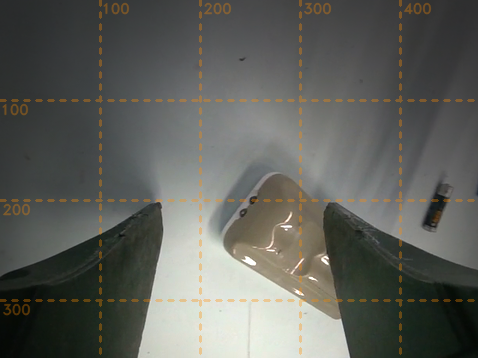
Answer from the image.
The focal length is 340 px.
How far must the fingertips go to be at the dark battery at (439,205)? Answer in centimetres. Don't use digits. Twenty-one centimetres.
